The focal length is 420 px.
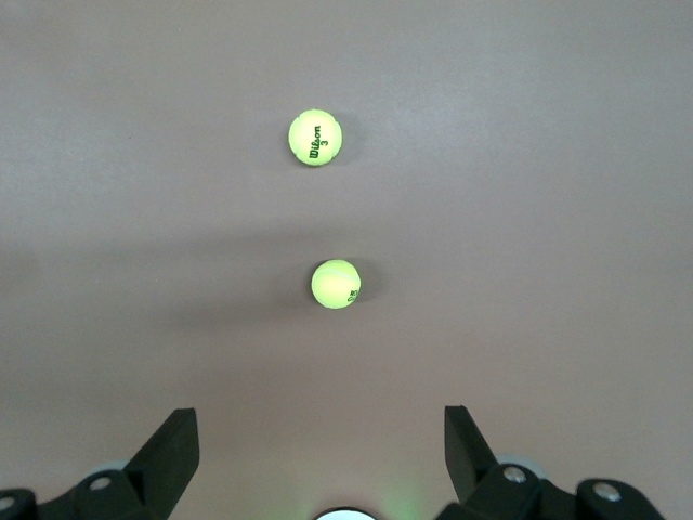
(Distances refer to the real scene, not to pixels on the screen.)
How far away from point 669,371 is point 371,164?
557 mm

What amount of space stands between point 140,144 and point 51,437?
0.502m

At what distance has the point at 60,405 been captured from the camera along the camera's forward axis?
26.28 inches

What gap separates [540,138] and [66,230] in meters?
0.685

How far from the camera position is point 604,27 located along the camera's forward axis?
53.5 centimetres

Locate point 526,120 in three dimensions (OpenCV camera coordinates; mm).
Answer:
(240, -190, 563)

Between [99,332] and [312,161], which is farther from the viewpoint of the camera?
[99,332]

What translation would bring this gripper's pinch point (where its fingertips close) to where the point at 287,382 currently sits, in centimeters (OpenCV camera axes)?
(-8.5, 13.0, 49.0)

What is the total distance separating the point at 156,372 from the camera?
0.652 meters

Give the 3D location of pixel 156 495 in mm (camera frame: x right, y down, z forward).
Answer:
(-55, 67, 119)

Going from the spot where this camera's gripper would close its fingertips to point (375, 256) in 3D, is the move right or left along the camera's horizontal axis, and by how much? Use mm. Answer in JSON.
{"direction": "right", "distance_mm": 49}

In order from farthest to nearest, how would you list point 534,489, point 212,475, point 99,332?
point 212,475 > point 99,332 > point 534,489

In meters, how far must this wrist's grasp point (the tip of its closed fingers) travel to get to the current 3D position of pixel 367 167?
0.460

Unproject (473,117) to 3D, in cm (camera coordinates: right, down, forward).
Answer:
(16.8, -19.4, 56.3)

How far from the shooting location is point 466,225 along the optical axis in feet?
1.956

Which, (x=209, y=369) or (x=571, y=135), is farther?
(x=209, y=369)

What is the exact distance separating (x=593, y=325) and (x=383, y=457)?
38.8cm

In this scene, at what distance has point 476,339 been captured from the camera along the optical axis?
0.634 meters

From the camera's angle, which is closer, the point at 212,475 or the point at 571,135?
the point at 571,135

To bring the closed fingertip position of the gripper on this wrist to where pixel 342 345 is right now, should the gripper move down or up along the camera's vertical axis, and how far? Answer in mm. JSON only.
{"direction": "down", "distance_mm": 67}

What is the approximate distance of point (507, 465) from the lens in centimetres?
10.8

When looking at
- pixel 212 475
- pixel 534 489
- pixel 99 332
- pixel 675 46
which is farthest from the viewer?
pixel 212 475

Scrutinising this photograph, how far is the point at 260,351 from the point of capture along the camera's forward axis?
2.109 feet

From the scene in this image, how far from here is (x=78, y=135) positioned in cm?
57.6

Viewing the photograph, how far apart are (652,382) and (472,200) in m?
0.409

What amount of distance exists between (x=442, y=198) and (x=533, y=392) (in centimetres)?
33.9

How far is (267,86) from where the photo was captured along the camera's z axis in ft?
1.832
